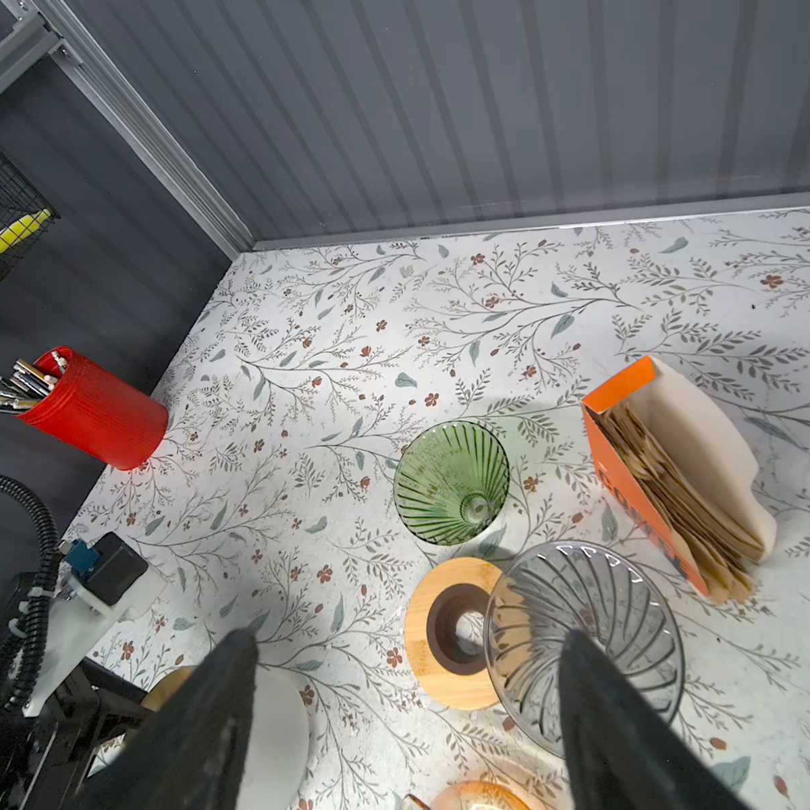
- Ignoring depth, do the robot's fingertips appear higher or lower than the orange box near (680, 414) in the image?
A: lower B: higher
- A
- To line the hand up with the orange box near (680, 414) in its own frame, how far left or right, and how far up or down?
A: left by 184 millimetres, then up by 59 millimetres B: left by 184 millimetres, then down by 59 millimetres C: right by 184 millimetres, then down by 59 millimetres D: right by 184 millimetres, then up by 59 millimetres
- C
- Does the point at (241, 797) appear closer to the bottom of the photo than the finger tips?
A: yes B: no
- A
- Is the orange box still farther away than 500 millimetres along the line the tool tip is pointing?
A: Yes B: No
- B
